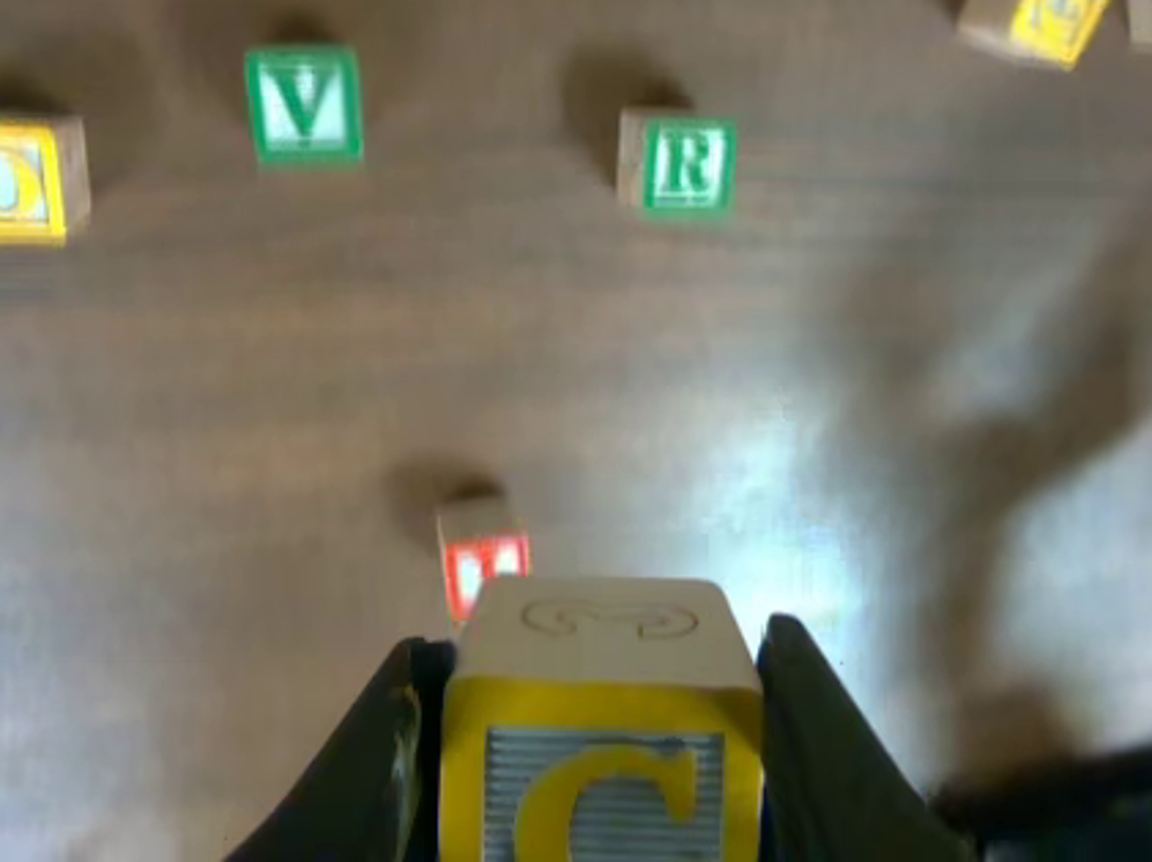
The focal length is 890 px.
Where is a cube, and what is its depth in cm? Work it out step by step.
Location: (9, 162)
Endpoints: (9, 119), (9, 242)
Apparent size = 242 − 119 = 123 px
True size ≈ 3.4 cm
Depth = focal length × true size ÷ apparent size = 890 × 3.4 ÷ 123 = 24.6 cm
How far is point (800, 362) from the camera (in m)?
0.361
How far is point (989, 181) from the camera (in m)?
0.351
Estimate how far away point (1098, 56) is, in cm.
34.2
